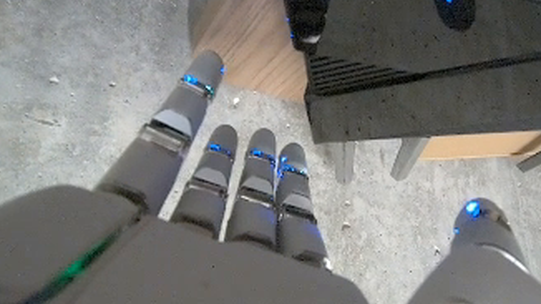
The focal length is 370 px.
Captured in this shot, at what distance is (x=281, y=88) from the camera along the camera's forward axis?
13.46 inches

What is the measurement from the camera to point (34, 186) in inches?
10.22

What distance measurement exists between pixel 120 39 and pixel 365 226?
27.5 centimetres

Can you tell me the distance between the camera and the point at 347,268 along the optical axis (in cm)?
35.3

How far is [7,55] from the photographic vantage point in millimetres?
272

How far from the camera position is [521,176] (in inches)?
22.64

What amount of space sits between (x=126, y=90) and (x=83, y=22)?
0.179ft

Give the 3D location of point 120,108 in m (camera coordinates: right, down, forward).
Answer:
(-0.109, -0.030, 0.295)

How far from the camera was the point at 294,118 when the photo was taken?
366 mm

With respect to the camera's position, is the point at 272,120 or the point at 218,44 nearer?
the point at 218,44

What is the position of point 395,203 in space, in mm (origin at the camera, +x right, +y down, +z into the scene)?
(146, 55, 408)

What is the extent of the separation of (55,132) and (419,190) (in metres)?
0.370

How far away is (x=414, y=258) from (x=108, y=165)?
0.320m

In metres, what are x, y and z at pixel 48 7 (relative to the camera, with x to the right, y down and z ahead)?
(-0.155, -0.096, 0.291)

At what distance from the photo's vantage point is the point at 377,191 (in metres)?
0.398

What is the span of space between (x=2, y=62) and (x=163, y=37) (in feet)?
0.352

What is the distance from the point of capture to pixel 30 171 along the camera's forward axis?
26.1cm

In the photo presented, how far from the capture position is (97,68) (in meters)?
0.294

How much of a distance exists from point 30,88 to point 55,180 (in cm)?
6.0

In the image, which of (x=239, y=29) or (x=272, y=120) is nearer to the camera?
(x=239, y=29)
